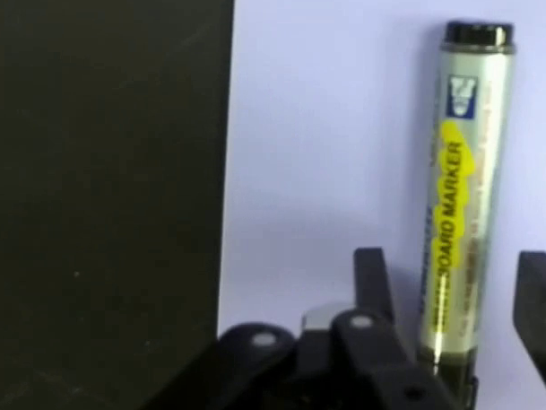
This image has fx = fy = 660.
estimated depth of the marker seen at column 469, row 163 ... 6.6 in
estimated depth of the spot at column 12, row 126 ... 7.0 in
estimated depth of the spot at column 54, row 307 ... 7.6 in
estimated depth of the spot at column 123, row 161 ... 7.1 in
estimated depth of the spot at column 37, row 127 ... 7.0 in
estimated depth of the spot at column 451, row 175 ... 6.6 in
